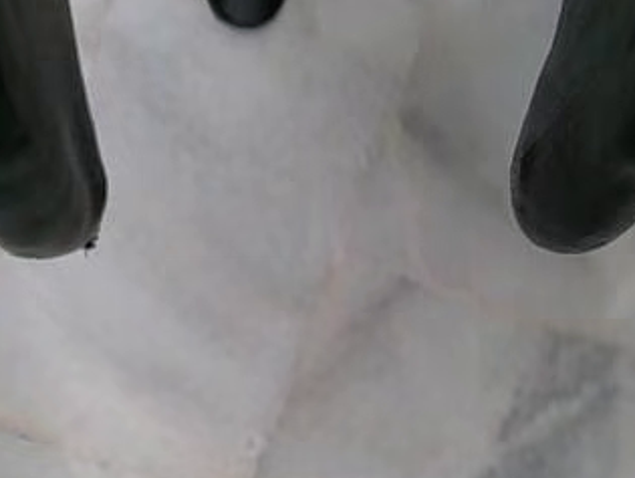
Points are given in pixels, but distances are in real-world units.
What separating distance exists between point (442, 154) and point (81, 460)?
39.2 cm

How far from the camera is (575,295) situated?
73.2 cm

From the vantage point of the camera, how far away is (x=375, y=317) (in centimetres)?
69.7

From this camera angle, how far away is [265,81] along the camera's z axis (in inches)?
25.61

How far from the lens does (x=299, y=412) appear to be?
0.688 m

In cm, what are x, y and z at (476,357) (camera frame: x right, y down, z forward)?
(14.0, 10.6, 71.5)

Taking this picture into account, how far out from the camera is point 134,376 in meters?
0.658

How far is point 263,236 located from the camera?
0.665 meters

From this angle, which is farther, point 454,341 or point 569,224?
point 454,341

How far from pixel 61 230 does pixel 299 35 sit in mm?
577

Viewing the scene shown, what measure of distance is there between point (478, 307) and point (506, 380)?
7.1cm

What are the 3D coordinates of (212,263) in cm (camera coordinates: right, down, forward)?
(-8.6, 2.0, 66.0)

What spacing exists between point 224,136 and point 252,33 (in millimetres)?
82

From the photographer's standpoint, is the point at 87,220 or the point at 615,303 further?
the point at 615,303

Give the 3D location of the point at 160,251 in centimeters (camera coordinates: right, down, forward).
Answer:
(-12.7, 1.0, 65.1)

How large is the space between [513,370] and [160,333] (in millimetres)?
312

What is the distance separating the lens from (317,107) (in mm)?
659

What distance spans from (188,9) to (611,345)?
47.1 centimetres

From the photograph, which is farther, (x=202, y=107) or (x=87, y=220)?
(x=202, y=107)

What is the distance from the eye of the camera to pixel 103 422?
2.152ft

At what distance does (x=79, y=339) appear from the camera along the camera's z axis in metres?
0.646
